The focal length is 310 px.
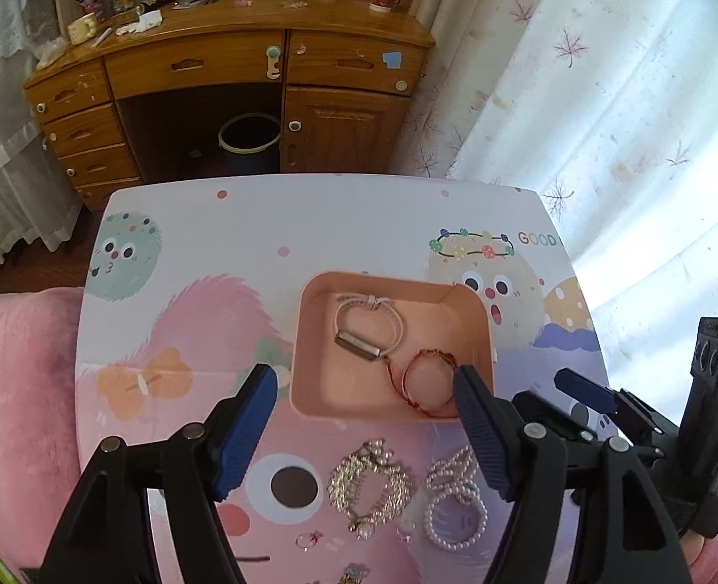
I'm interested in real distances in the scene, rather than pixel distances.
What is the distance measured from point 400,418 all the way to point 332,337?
3.98 inches

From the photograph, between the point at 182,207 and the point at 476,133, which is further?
the point at 476,133

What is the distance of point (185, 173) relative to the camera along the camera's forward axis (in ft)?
3.684

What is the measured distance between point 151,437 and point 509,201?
1.824 ft

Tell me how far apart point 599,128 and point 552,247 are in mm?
205

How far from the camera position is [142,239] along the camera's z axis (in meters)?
0.297

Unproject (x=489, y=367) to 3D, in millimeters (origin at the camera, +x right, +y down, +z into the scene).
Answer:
(120, 70, 264)

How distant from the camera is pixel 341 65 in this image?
608mm

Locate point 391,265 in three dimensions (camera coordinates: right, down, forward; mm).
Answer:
(36, -30, 344)

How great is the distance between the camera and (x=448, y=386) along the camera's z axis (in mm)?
294

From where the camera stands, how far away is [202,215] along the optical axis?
325 mm

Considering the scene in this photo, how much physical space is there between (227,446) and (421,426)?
23.9cm

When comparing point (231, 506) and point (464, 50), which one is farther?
point (464, 50)

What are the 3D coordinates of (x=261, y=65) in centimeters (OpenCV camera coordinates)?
(-23.8, -53.7, 57.2)

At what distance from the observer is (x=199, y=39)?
46.5 centimetres

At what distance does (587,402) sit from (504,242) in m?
0.263

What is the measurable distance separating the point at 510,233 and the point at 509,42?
1.065 ft

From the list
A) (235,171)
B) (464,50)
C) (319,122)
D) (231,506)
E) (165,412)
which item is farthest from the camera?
(235,171)

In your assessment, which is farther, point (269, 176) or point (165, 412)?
point (269, 176)

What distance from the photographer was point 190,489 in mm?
56

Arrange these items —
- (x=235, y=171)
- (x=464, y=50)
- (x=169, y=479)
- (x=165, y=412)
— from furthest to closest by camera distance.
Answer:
(x=235, y=171) → (x=464, y=50) → (x=165, y=412) → (x=169, y=479)

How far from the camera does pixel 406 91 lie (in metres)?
0.692

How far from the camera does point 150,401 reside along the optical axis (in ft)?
0.771
